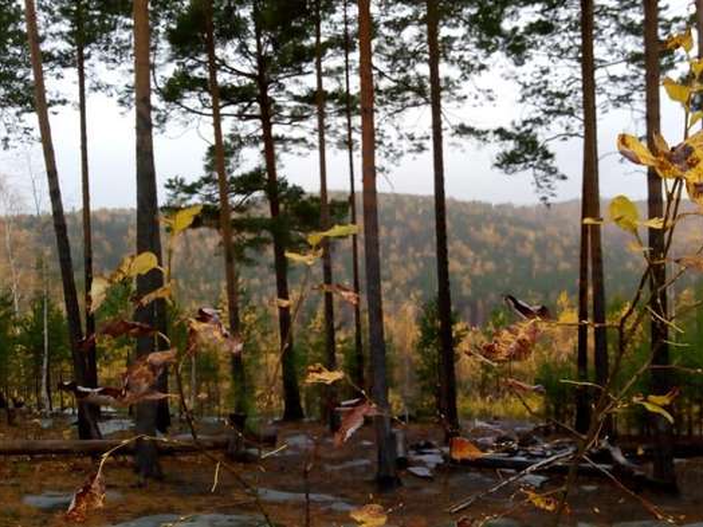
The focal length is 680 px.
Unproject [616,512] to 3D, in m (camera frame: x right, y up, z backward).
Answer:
(3.33, -3.13, -8.44)

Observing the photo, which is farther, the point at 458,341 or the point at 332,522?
the point at 458,341

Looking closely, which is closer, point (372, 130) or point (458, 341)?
point (372, 130)

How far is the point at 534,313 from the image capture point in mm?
798

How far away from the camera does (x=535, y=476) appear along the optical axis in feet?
33.2

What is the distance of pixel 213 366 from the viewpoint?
2824 cm

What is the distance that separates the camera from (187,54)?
13582mm

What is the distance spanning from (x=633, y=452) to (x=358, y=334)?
691cm

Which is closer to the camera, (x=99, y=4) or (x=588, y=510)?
(x=588, y=510)

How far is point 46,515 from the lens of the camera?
21.9 feet

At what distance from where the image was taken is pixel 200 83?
13728 millimetres

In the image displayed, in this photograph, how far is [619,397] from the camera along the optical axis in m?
0.70

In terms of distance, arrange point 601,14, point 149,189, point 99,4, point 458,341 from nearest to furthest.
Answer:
point 149,189
point 601,14
point 99,4
point 458,341

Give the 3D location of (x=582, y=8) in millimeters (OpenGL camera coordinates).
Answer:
(3809, 4196, -11097)

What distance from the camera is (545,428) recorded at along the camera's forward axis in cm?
110

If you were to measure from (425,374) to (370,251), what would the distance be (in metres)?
14.7

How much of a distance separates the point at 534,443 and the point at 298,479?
4.72 meters

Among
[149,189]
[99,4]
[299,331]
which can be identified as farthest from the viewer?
[299,331]

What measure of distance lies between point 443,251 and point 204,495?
565 centimetres

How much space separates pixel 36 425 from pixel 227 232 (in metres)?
6.10

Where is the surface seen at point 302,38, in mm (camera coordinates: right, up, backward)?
(-1043, 4822, -14695)

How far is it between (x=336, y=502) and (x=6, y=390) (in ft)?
32.8

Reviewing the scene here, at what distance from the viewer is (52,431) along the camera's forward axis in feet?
47.4
